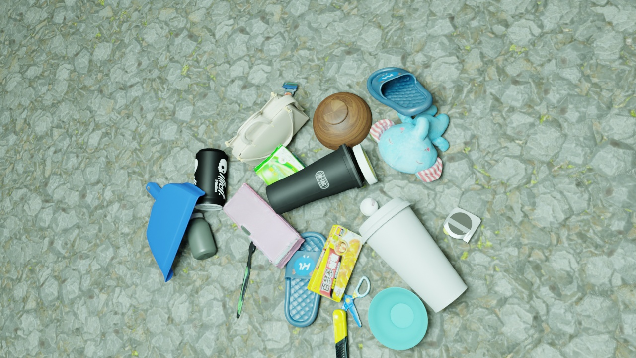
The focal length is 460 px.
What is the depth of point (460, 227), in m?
0.951
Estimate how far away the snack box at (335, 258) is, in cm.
99.1
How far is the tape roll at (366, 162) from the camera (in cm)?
102.0
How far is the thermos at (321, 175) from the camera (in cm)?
103.3
